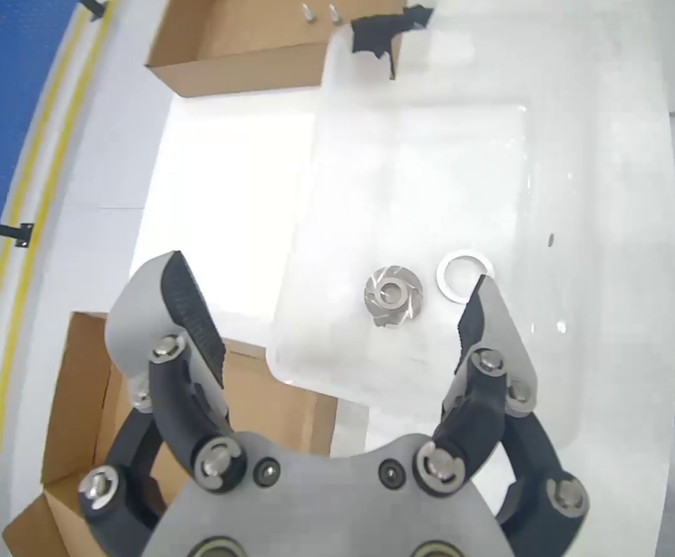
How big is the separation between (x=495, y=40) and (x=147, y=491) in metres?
0.434

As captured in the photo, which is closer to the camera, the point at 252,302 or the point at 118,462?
the point at 118,462

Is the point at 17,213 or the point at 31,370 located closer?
the point at 31,370

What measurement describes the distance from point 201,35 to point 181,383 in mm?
548

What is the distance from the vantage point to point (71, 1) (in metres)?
1.391

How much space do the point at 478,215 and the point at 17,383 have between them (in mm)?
1951

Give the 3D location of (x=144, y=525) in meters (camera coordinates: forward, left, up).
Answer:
(0.061, 0.042, -0.054)

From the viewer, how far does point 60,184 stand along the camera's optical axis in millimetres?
1329

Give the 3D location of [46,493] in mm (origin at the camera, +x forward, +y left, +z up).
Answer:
(303, 332, -248)

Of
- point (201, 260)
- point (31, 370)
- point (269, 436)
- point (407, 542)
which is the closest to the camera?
point (407, 542)

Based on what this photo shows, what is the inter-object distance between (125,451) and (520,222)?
1.028ft

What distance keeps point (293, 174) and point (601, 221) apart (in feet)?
0.983

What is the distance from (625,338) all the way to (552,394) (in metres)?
0.073

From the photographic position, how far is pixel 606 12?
26.9 cm

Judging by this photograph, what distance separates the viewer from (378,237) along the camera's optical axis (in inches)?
12.18

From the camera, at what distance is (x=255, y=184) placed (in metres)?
0.359

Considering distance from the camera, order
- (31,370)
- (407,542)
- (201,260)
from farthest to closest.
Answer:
1. (31,370)
2. (201,260)
3. (407,542)

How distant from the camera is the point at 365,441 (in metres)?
0.290

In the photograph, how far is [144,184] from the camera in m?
1.169

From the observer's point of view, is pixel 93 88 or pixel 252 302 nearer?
pixel 252 302

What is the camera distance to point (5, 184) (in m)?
1.292

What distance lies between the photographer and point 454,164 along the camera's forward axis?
297 millimetres

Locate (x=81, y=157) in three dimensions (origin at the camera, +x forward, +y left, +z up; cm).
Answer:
(131.6, 125.3, 59.2)
